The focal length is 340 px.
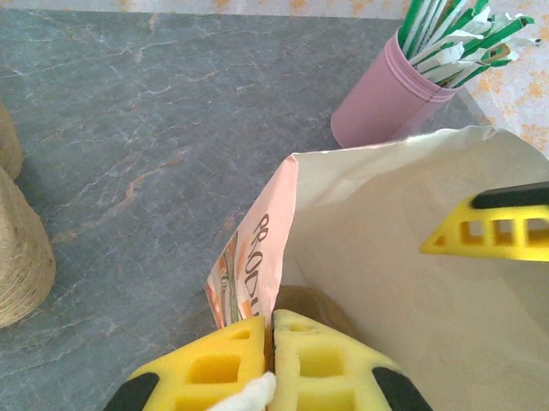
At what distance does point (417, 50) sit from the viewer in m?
0.418

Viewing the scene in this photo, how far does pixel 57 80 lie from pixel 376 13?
1.978ft

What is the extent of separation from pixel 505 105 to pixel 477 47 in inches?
15.54

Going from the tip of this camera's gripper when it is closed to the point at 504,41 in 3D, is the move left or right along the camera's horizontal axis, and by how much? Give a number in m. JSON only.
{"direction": "right", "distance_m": 0.247}

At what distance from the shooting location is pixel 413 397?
0.178 ft

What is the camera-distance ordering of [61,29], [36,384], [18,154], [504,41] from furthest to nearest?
[61,29] → [504,41] → [18,154] → [36,384]

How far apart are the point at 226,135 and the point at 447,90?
267 millimetres

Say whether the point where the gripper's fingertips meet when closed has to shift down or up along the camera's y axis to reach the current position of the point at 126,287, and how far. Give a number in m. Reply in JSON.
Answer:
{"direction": "down", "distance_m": 0.044}

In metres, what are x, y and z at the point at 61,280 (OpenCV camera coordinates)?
(-0.193, 0.068, 0.308)

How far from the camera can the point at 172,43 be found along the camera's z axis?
0.477 metres

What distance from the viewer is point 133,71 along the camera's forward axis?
1.422ft

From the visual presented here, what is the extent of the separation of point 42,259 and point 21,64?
0.915ft

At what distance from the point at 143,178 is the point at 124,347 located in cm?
17.5

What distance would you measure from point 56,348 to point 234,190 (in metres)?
0.234

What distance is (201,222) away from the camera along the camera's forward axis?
0.378 m

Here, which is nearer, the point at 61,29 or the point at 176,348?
the point at 176,348

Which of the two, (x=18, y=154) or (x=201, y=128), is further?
(x=201, y=128)

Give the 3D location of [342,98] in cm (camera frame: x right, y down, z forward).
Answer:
(11.8, -17.8, 55.1)

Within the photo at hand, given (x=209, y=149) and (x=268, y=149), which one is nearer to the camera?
(x=209, y=149)

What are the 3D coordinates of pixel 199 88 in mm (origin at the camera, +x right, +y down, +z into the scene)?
(-97, -161, 458)

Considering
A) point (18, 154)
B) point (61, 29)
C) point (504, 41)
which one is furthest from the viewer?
point (61, 29)

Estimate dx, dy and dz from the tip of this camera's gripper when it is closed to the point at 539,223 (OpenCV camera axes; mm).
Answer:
(97, -28, 29)

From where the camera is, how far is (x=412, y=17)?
0.380m

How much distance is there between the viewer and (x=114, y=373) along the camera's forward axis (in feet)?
0.959

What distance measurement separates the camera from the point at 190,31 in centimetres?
49.8

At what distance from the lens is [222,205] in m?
0.396

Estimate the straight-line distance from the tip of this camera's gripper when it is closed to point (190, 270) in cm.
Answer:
27.4
